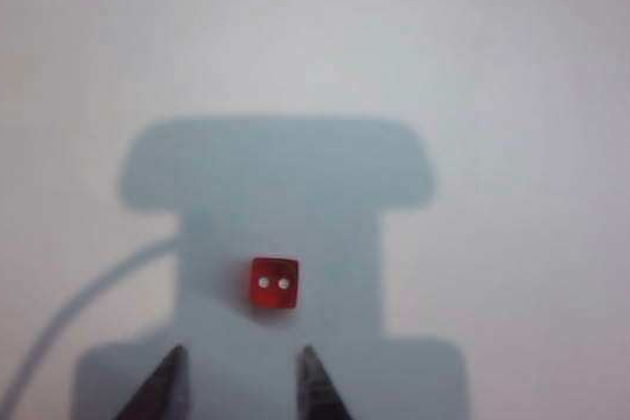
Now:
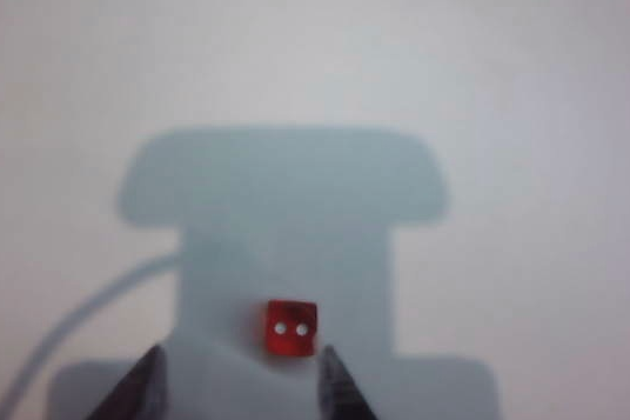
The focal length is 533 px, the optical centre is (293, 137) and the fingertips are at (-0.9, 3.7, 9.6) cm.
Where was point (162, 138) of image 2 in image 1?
[159, 126]
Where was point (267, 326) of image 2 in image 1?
[252, 281]
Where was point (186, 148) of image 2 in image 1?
[181, 134]
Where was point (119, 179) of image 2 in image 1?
[117, 165]
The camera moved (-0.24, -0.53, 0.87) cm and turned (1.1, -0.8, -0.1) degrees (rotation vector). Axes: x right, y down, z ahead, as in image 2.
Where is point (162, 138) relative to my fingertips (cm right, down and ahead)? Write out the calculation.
In image 1: (159, 126)
Lens distortion: small
With the camera's turn undone = (159, 126) rotated by (-1.1, 0.8, 0.1) degrees = (167, 136)
Shift in x = 167 - 162 = 5 px, too small to triangulate
Depth ≈ 14.8 cm
Right of the camera = (x - centre x) · depth / focal length = (162 - 293) · 14.8 / 533 = -3.6 cm
Down from the camera = (y - centre y) · depth / focal length = (138 - 137) · 14.8 / 533 = 0.0 cm
Offset = (right, down, depth) - fingertips = (-3.6, 0.0, 14.8) - (-0.9, 3.7, 9.6) = (-2.7, -3.7, 5.2) cm
If I closed now, would that point be between the fingertips? no
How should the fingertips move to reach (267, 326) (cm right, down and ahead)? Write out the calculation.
In image 1: (252, 281)
Lens distortion: small
With the camera's turn undone = (252, 281) rotated by (-1.1, 0.8, 0.1) degrees = (259, 292)
Shift in y = 292 - 326 = -34 px
Pixels from centre = 292 - 137 = 155 px
Depth = (focal length · move down - pixels from centre · move ahead) / shift = (533 · (-0.53) - 155 · 0.87) / (-34) = (-282.49 - 134.85) / (-34) = -417.34 / (-34) = 12.3 cm
Right of the camera = (x - centre x) · depth / focal length = (267 - 293) · 12.3 / 533 = -0.6 cm
Down from the camera = (y - centre y) · depth / focal length = (326 - 137) · 12.3 / 533 = 4.4 cm
Offset = (right, down, depth) - fingertips = (-0.6, 4.4, 12.3) - (-0.9, 3.7, 9.6) = (0.3, 0.7, 2.7) cm
If I closed now, would that point be between the fingertips? no
